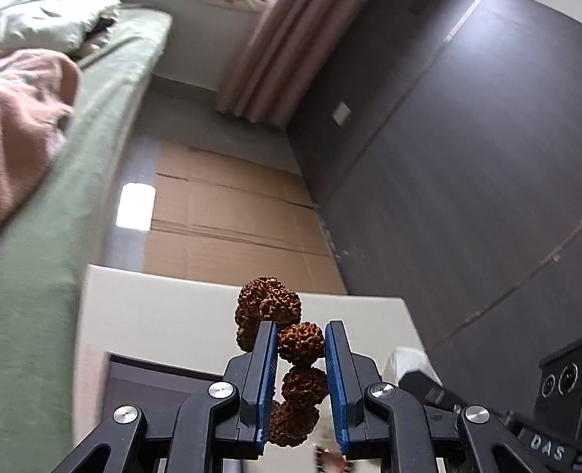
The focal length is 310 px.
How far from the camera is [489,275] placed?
0.655 metres

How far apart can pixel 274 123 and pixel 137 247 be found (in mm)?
1110

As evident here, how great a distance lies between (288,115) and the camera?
64.57 inches

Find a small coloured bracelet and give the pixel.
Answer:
[335, 466]

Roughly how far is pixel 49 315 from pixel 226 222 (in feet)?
2.809

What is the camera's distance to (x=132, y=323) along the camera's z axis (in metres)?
0.260

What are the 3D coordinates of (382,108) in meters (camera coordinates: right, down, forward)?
(0.343, -0.486, 1.085)

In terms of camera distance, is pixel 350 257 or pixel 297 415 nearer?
pixel 297 415

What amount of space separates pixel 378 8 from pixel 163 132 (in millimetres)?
1154

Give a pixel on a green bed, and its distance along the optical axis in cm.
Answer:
(42, 277), 23.4 cm

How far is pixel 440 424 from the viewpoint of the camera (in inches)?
2.58

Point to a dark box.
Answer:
(154, 384)

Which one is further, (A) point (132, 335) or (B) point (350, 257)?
(B) point (350, 257)

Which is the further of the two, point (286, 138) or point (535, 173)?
point (286, 138)

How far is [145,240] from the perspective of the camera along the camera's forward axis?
2.799ft

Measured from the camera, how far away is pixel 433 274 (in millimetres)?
805

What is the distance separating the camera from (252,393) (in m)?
0.077

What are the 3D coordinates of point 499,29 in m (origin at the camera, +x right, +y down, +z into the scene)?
(0.629, -0.646, 0.645)

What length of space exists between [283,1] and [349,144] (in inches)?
28.77

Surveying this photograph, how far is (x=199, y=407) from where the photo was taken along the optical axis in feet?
0.227
